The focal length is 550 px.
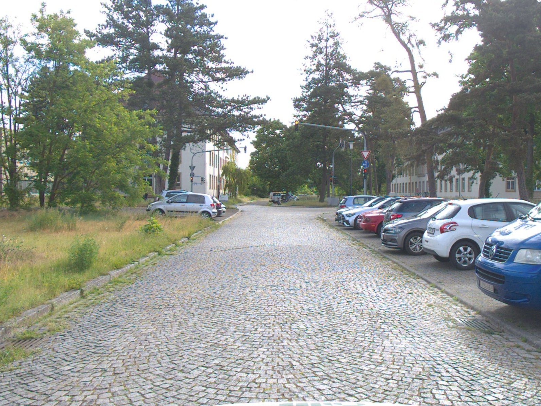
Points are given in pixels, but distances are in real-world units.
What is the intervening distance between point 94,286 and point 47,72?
66.4ft

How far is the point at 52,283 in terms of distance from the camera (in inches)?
331

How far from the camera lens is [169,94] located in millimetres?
47235

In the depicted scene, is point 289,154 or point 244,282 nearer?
point 244,282

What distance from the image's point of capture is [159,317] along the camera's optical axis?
7.08 meters

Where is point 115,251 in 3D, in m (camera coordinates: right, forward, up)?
(-3.54, 12.63, -1.06)

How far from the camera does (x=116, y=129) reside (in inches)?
1074

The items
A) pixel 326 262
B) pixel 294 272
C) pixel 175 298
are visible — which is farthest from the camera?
pixel 326 262

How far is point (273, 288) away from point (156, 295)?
1807 millimetres

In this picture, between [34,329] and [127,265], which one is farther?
[127,265]

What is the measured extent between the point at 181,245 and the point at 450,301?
10.2m

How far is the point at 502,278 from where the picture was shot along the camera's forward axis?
6.99 m

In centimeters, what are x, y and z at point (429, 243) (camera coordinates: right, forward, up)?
(367, 1246, -88)

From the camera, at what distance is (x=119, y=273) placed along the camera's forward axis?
10797 mm

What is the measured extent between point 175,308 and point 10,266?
316 centimetres

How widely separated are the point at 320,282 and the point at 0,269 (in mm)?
5575

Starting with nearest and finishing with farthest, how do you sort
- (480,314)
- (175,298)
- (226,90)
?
(480,314) → (175,298) → (226,90)

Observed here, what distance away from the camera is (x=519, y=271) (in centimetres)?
658

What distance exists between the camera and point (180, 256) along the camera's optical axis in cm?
1384

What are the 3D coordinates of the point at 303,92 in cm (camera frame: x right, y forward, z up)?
(459, 7569, 1467)

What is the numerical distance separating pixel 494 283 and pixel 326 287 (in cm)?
282

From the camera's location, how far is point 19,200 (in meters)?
27.3
